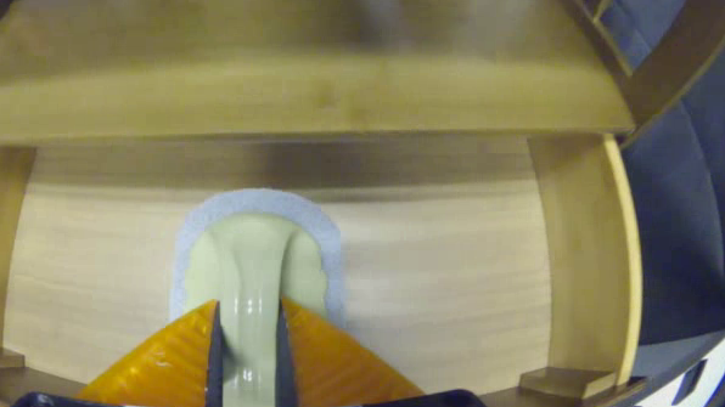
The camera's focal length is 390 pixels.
Question: Checking: how far is the drawer at pixel 437,278 from my camera right now, in cm? Leave out the unit.
Answer: 30.3

Question: Checking: how far is the countertop at pixel 280,45 from my camera right now, in cm? Leave out the unit.
Answer: 22.2

Question: Checking: how far is the pale green sponge at pixel 252,278 from my camera right now, in cm? Leave out the unit.
Answer: 13.5

